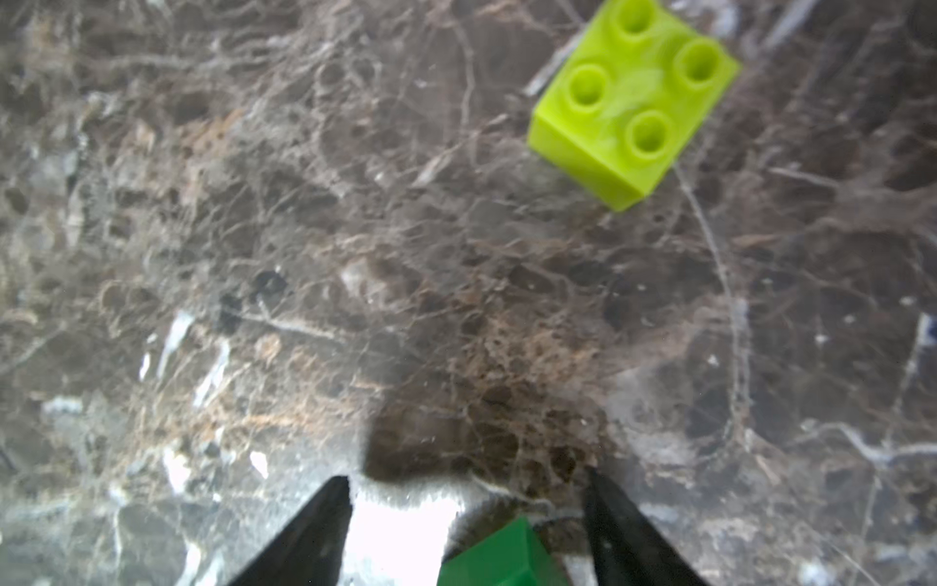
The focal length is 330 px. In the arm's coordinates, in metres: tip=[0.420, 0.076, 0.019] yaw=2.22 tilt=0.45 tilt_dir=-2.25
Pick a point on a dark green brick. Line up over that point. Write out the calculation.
Dark green brick: at (502, 557)
Where the gripper would land: (468, 477)
Gap right in the image ≈ 0.011 m
Gap up in the image ≈ -0.015 m
Image right, in the arm's axes = (cos(yaw), sin(yaw)) = (cos(2.22), sin(2.22)) = (-0.605, 0.797)
Image up, in the arm's axes = (-sin(yaw), cos(yaw)) = (-0.797, -0.605)
Move = gap right × image right + gap up × image up = 0.011 × (-0.605, 0.797) + (-0.015) × (-0.797, -0.605) = (0.005, 0.018) m
Target = tip + move = (0.420, 0.076) + (0.005, 0.018) = (0.425, 0.094) m
Length of the move = √(0.005² + 0.018²) = 0.019 m
Lined up to begin with (within 0.02 m)? 0.019 < 0.02, so yes
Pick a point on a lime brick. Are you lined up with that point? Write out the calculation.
Lime brick: at (633, 101)
Where the gripper would land: (468, 477)
Gap right in the image ≈ 0.039 m
Gap up in the image ≈ 0.092 m
Image right, in the arm's axes = (cos(yaw), sin(yaw)) = (cos(2.22), sin(2.22)) = (-0.605, 0.797)
Image up, in the arm's axes = (-sin(yaw), cos(yaw)) = (-0.797, -0.605)
Move = gap right × image right + gap up × image up = 0.039 × (-0.605, 0.797) + 0.092 × (-0.797, -0.605) = (-0.097, -0.025) m
Target = tip + move = (0.420, 0.076) + (-0.097, -0.025) = (0.323, 0.051) m
Length of the move = √((-0.097)² + (-0.025)²) = 0.100 m
Lined up (within 0.02 m)? 0.100 ≥ 0.02, so no
